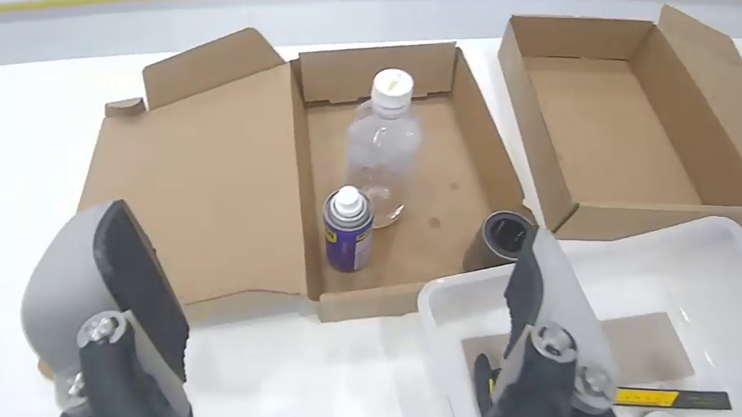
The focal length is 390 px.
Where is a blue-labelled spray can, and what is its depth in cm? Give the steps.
Location: (351, 235)
Opposite edges: (324, 228), (371, 228)
Apparent size = 371 - 324 = 47 px
Physical size ~ 4.1 cm
Distance from the camera = focal length * physical size / apparent size = 390 * 4.1 / 47 = 34.0 cm
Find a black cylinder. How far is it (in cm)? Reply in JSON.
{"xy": [500, 238], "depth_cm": 35.4}
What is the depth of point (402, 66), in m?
0.506
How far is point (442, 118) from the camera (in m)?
0.517
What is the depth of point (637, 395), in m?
0.331
